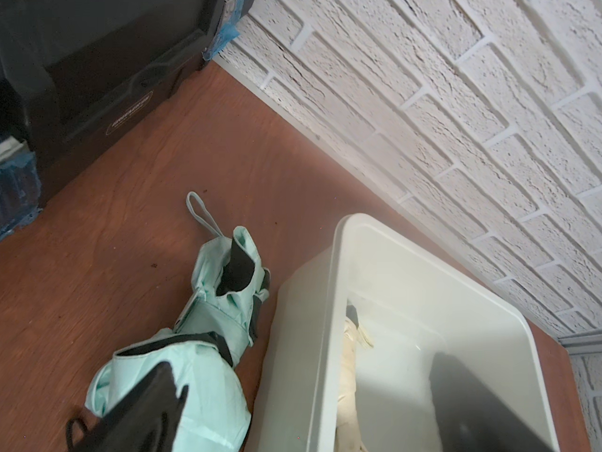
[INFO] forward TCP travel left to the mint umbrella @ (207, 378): 7.6 centimetres.
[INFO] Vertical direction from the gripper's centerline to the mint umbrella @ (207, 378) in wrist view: Down.
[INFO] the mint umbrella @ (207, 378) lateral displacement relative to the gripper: Left 6.9 centimetres.
